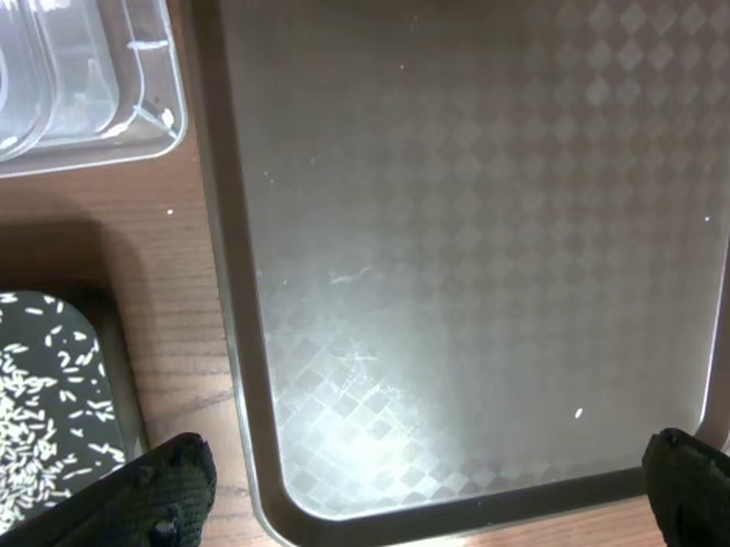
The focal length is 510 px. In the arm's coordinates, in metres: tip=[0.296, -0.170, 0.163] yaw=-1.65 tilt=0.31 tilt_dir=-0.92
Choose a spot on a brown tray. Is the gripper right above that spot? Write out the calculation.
Brown tray: at (492, 163)
Going straight down, the gripper lands at: (345, 265)
Error right in the picture ≈ 0.075 m
Error up in the picture ≈ 0.051 m
Picture right, in the arm's axes = (cos(yaw), sin(yaw)) = (cos(-1.65), sin(-1.65)) = (-0.079, -0.997)
Picture up, in the arm's axes = (-sin(yaw), cos(yaw)) = (0.997, -0.079)
Move = error right × picture right + error up × picture up = 0.075 × (-0.079, -0.997) + 0.051 × (0.997, -0.079) = (0.045, -0.079) m
Goal = tip + move = (0.296, -0.170) + (0.045, -0.079) = (0.341, -0.249) m
Length of the move = √(0.045² + (-0.079)²) = 0.091 m
Lined up (within 0.02 m)? 0.091 ≥ 0.02, so no
